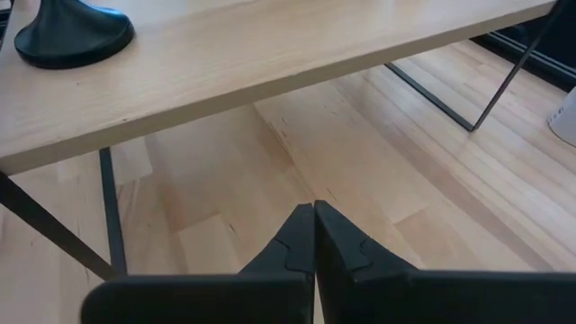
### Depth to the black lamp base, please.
17.2 cm.

